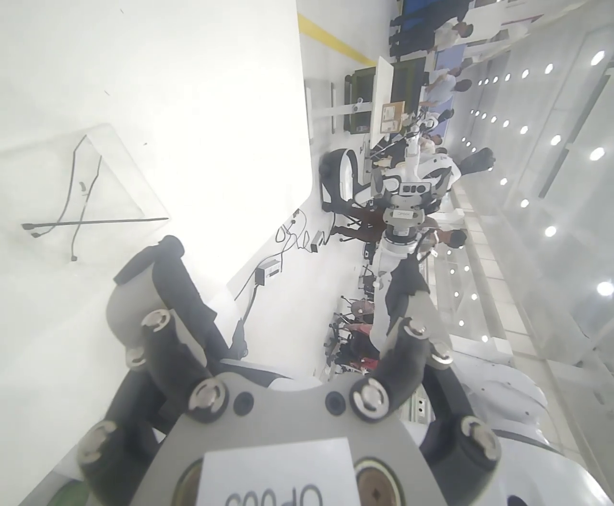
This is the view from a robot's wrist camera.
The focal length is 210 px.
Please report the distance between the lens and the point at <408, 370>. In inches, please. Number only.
2.7
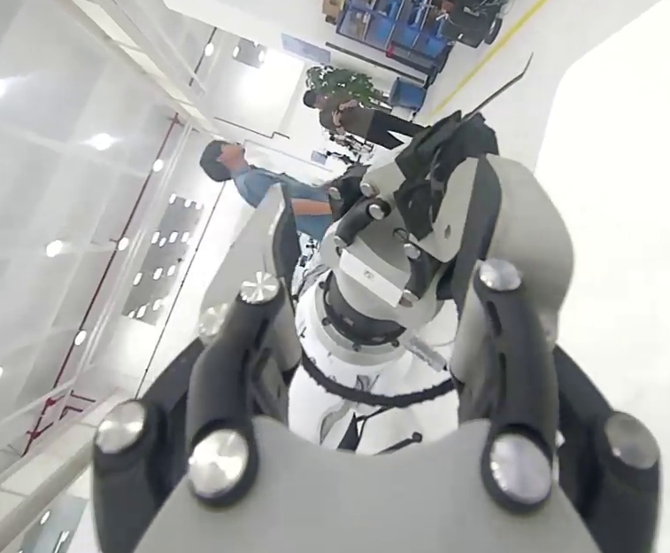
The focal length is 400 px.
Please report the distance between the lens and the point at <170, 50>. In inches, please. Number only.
210.4
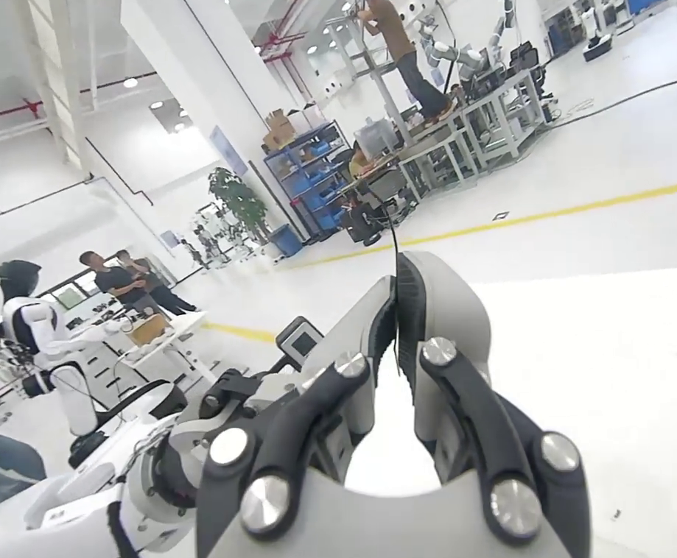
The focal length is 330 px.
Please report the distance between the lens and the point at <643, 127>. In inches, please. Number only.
92.8
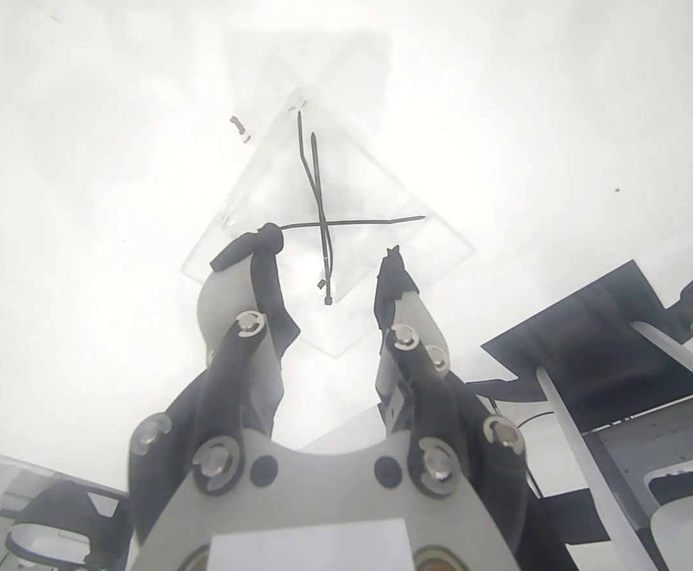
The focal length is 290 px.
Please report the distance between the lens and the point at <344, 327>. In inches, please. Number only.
8.2
